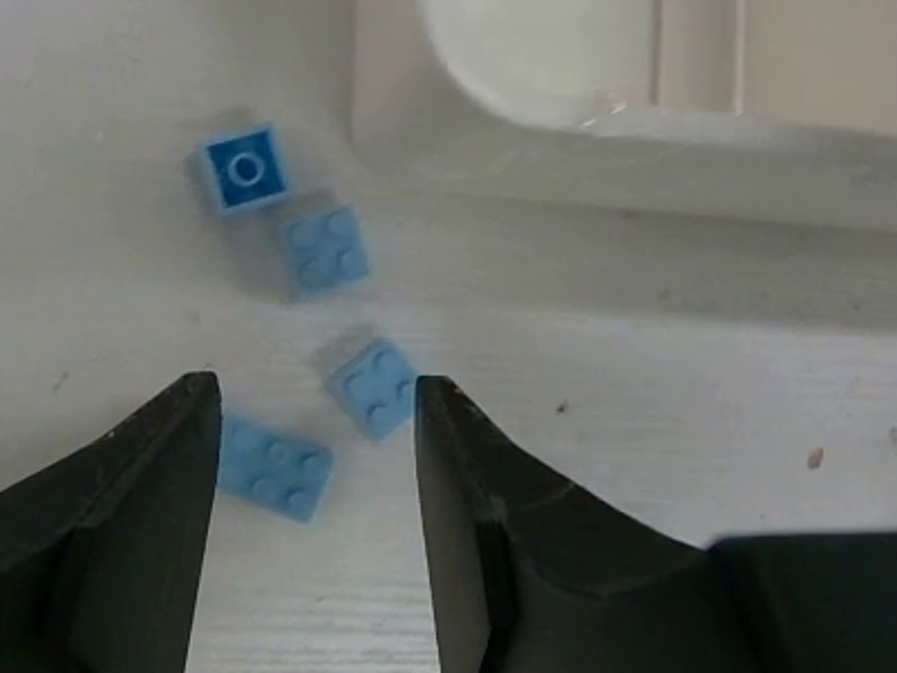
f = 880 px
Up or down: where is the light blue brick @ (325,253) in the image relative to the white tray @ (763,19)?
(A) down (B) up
A
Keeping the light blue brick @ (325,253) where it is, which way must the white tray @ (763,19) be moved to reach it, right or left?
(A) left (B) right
A
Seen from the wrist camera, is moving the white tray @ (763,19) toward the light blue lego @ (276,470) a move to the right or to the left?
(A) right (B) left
B
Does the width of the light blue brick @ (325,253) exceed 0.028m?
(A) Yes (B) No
B
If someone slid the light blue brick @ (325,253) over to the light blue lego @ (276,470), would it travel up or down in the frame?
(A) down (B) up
A
